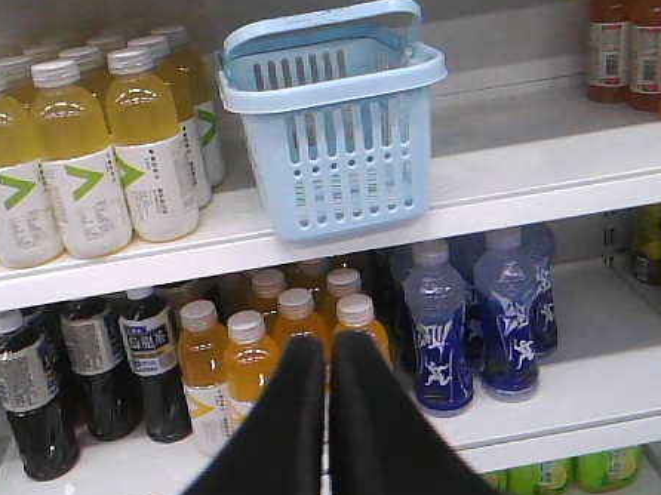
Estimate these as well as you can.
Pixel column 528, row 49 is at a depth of 1010 mm.
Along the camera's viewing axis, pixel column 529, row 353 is 883 mm out.
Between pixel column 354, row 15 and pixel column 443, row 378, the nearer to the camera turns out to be pixel column 354, row 15.
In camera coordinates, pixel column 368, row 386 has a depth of 98 mm.
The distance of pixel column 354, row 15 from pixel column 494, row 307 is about 407 mm.
